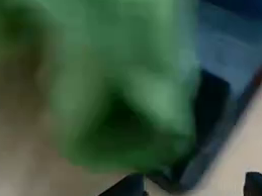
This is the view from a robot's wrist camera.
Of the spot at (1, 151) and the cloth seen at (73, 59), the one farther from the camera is the spot at (1, 151).
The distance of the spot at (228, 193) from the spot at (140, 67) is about 3 inches.
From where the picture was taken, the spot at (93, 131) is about 4 inches away.
